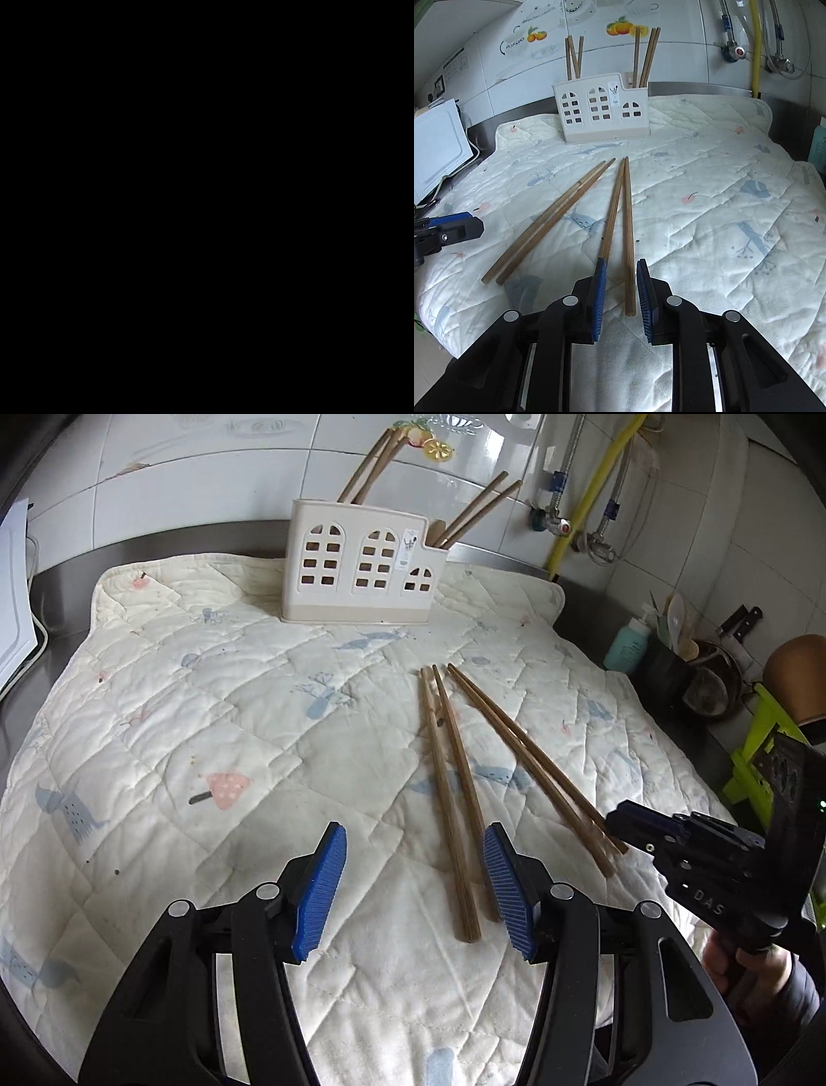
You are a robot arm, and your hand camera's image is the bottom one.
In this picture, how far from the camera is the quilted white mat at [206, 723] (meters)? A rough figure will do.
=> 0.18 m
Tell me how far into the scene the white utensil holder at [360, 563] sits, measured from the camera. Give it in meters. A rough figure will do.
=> 0.30 m
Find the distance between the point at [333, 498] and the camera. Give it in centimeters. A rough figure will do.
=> 32 cm
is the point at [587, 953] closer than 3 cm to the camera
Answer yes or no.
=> no
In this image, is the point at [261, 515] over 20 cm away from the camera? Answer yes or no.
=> yes
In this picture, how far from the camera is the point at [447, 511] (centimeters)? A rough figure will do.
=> 38 cm
